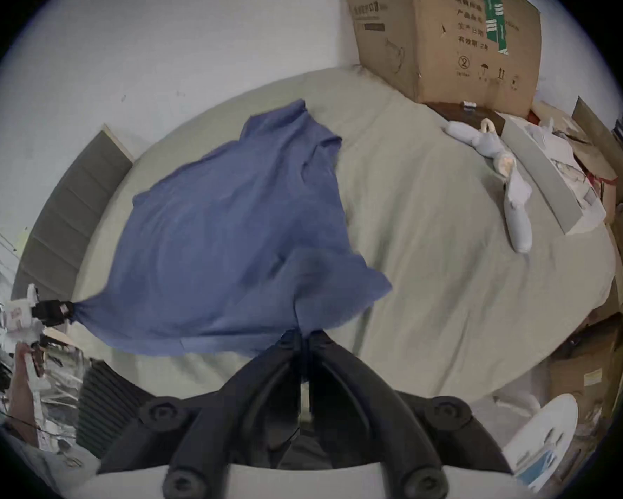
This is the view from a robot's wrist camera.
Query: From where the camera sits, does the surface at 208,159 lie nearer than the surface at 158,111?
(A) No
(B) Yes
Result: (B) Yes
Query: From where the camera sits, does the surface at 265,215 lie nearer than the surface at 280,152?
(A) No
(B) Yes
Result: (B) Yes
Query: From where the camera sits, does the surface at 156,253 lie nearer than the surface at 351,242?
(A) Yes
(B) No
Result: (B) No
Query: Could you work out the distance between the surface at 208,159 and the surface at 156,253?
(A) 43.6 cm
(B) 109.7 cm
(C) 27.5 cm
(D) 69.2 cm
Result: (C) 27.5 cm
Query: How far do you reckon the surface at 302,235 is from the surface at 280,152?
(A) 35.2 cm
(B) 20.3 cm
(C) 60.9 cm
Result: (B) 20.3 cm
